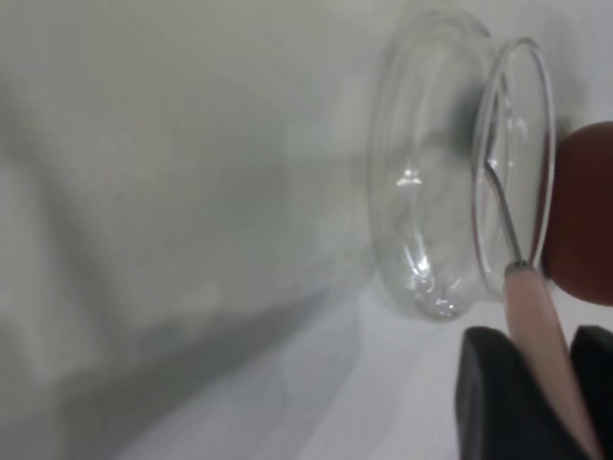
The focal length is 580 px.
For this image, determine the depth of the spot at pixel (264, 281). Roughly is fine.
12 centimetres
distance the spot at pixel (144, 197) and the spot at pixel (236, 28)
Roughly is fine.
4 centimetres
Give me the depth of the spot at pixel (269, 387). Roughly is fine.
13 centimetres
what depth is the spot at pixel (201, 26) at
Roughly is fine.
10 centimetres
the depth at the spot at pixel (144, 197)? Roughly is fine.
10 centimetres
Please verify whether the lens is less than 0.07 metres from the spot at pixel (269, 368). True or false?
false
